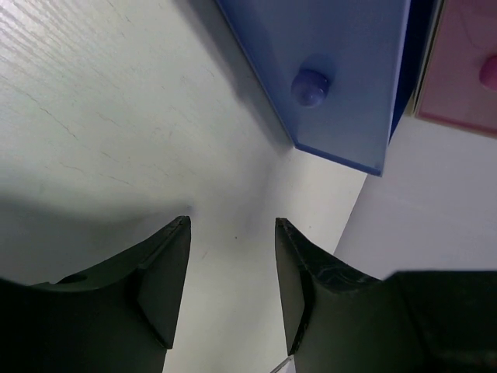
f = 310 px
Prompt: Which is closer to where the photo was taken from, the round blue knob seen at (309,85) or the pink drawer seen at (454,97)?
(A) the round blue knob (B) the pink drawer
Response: (A)

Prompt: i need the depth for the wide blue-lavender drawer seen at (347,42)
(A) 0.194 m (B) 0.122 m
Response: (B)

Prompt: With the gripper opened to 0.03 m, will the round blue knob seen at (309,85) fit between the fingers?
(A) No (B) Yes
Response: (B)

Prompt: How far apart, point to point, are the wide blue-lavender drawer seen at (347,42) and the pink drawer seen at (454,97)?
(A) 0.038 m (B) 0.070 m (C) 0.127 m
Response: (C)

